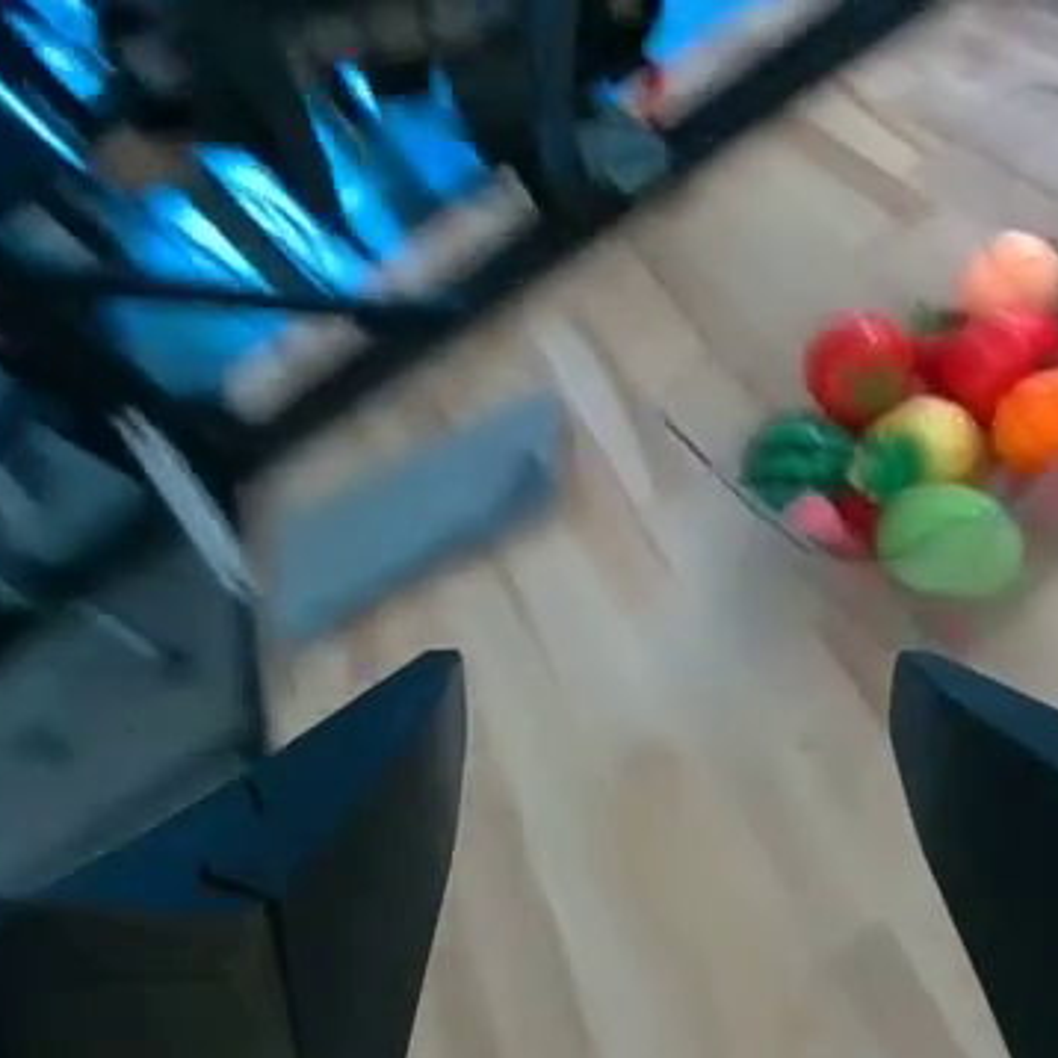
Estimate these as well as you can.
Q1. So how far away from us is the red toy tomato @ 858,367 in this picture?
A1. About 479mm

Q2. Does a 40mm opening suffice to grasp the red toy tomato @ 858,367 across its width?
A2. No

